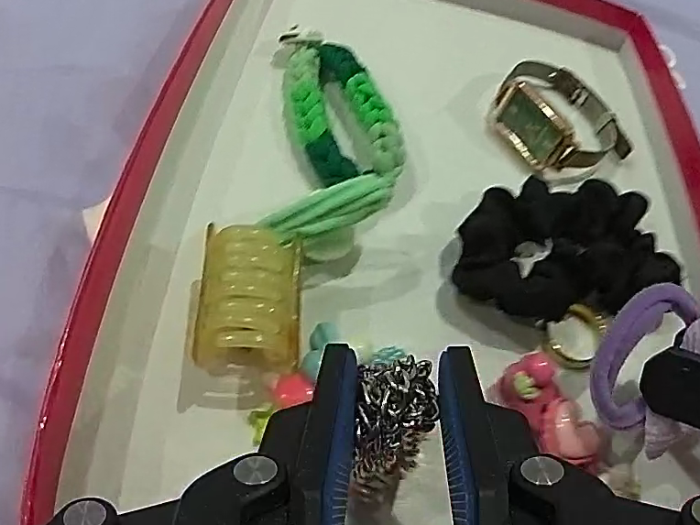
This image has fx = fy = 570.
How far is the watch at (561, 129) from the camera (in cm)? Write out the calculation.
Real size ≈ 5.2 cm
Opposite edges: (509, 75), (595, 164)
Size in the image = √((595 − 509)² + (164 − 75)²) = 124 px
Distance from the camera = focal length × real size ÷ size in the image = 570 × 5.2 ÷ 124 = 23.9 cm
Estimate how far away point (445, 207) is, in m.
0.206
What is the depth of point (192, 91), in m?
0.195
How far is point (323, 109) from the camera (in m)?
0.207
